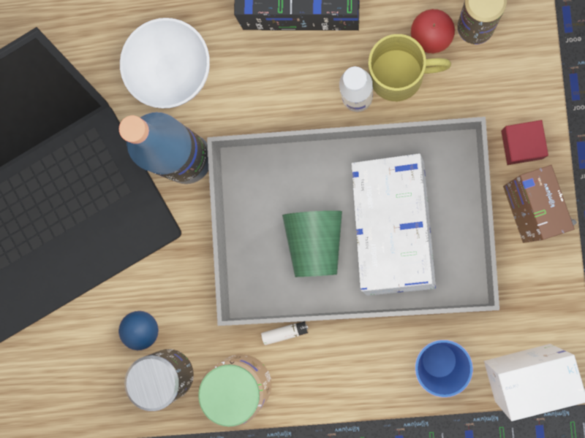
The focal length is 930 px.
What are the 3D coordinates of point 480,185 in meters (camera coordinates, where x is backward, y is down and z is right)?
(-1.315, -0.047, 0.265)

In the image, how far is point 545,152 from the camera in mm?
1271

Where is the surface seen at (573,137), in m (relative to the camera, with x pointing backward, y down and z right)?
(-2.219, -0.194, 0.668)

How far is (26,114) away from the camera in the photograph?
1307mm

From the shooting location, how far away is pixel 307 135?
129.0 centimetres

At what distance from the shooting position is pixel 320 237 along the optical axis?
49.78 inches

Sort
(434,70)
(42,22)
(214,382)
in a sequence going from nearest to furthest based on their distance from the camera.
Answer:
(214,382) < (434,70) < (42,22)

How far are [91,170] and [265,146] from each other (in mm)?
259

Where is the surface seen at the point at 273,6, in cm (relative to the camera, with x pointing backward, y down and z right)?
(-127.7, -29.1, -2.5)

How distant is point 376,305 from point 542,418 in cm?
104.2

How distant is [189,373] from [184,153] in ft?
1.082

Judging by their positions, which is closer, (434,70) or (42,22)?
(434,70)

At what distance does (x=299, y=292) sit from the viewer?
52.77 inches

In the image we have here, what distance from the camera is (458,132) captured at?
1330mm

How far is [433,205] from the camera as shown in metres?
1.329

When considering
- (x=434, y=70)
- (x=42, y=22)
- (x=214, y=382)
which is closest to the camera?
(x=214, y=382)

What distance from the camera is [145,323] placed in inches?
51.65

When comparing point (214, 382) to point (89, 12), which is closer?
point (214, 382)

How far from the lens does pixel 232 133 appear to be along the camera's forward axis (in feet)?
4.475

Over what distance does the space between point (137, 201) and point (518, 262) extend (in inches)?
21.77

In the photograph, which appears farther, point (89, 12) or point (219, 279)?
point (89, 12)

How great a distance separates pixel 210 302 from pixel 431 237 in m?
0.332

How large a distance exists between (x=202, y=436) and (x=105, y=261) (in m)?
1.021
